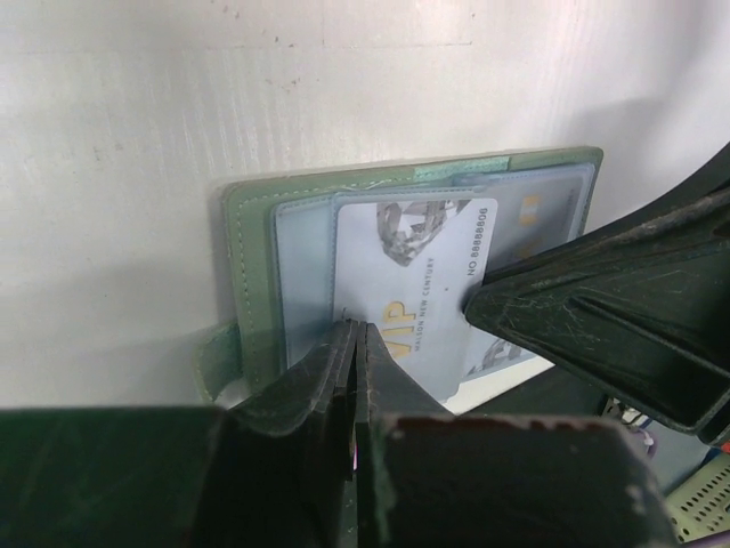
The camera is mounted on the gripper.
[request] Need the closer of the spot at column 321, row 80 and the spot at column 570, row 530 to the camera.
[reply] the spot at column 570, row 530
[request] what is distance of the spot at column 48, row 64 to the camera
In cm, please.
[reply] approx. 8.6 cm
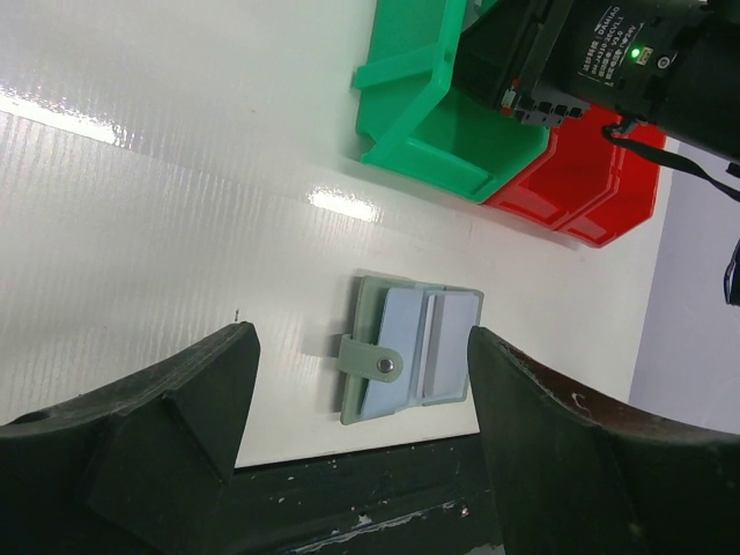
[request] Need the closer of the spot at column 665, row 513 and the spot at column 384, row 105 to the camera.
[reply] the spot at column 665, row 513
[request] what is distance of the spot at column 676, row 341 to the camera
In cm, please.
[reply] approx. 73.9 cm
